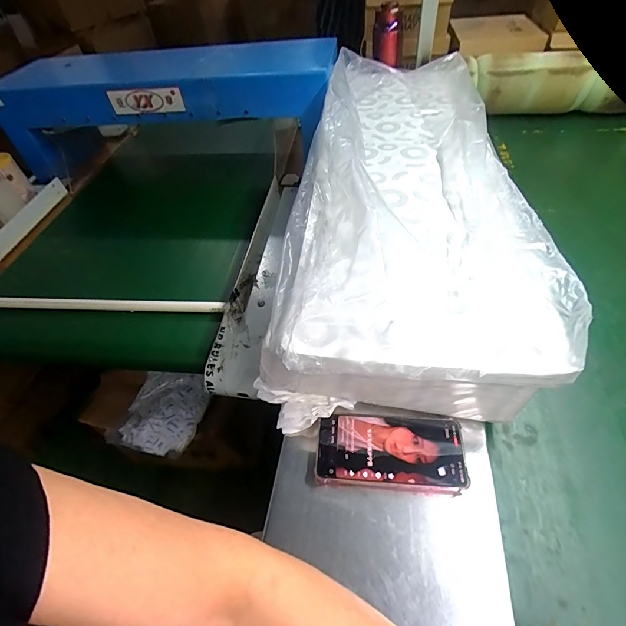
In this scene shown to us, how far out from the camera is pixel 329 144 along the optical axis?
0.60 m

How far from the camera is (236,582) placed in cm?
23.8

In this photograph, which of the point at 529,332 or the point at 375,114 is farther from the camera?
the point at 375,114

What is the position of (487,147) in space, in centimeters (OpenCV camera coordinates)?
(29.0, -27.5, 60.4)

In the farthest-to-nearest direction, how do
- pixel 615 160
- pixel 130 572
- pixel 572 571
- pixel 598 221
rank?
pixel 615 160
pixel 598 221
pixel 572 571
pixel 130 572

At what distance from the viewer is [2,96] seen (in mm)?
962

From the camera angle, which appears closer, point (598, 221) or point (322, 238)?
point (322, 238)

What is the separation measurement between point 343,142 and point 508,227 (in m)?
0.28

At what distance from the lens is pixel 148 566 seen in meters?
0.20

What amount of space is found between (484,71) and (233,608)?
1.24m

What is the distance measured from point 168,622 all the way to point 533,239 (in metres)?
0.46

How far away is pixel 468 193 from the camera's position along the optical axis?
21.14 inches

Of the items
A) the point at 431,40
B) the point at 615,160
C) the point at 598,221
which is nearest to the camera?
the point at 598,221

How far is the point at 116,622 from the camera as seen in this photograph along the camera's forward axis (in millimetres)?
182

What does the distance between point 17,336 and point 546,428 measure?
3.021 feet

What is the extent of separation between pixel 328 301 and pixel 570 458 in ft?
1.14

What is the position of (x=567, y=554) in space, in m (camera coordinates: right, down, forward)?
(0.256, 0.243, 0.366)

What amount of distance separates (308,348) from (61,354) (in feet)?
1.98

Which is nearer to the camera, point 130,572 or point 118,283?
point 130,572

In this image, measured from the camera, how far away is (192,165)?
1.05m

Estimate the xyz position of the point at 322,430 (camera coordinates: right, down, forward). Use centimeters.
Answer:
(1.2, 13.9, 43.1)

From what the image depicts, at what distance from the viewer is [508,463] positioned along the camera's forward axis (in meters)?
0.43

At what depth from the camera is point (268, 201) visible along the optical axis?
33.92 inches
